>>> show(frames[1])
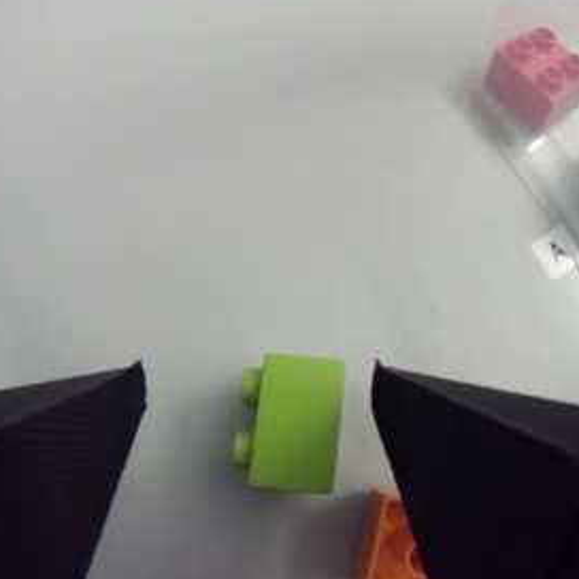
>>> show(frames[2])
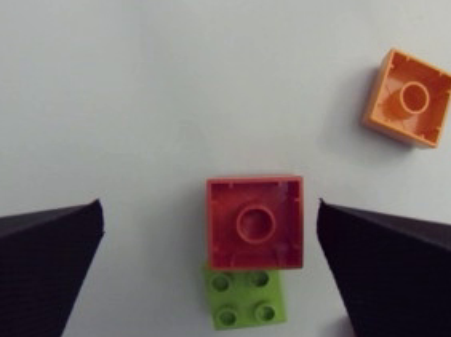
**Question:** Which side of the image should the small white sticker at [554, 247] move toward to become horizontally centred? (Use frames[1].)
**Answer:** Left.

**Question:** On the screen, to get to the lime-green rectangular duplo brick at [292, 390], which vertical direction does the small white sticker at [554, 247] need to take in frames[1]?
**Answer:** Down.

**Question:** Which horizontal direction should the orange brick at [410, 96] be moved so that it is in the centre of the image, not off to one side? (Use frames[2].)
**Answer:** Left.

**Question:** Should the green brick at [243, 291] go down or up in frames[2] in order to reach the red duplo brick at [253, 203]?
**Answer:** Up.

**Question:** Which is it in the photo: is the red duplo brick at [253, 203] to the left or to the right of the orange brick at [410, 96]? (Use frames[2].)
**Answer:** Left.

